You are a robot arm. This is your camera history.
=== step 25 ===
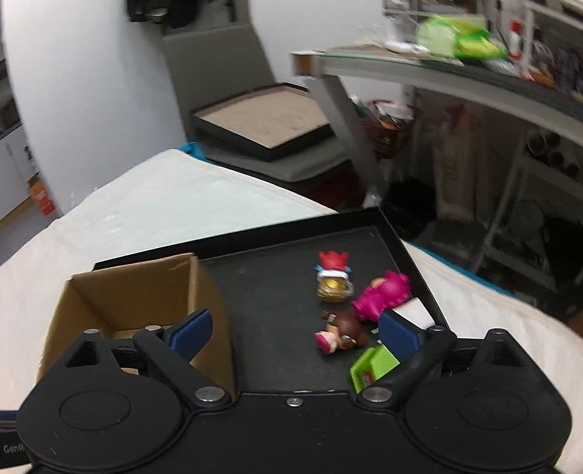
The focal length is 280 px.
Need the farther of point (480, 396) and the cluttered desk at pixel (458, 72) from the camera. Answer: The cluttered desk at pixel (458, 72).
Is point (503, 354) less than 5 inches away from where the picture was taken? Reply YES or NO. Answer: YES.
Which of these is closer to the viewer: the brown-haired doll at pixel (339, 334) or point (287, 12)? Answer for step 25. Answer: The brown-haired doll at pixel (339, 334).
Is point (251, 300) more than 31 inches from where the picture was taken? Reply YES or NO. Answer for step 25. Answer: NO.
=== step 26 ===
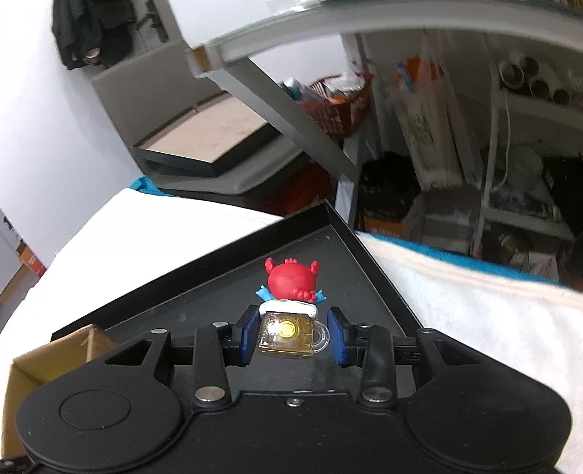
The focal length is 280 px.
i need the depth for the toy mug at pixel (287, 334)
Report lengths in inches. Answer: 4.9 inches.
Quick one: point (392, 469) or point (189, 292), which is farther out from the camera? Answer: Point (189, 292).
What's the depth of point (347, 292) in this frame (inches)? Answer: 9.6 inches.
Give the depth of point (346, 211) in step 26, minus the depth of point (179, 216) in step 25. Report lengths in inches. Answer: 6.7 inches.
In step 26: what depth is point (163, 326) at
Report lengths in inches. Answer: 10.8 inches.
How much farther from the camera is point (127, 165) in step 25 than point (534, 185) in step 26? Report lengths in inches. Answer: 38.6 inches.
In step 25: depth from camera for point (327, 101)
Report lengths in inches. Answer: 16.0 inches.
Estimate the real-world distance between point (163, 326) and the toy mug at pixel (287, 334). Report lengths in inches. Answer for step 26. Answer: 8.1 inches.
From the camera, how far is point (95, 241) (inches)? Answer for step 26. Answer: 19.7 inches.
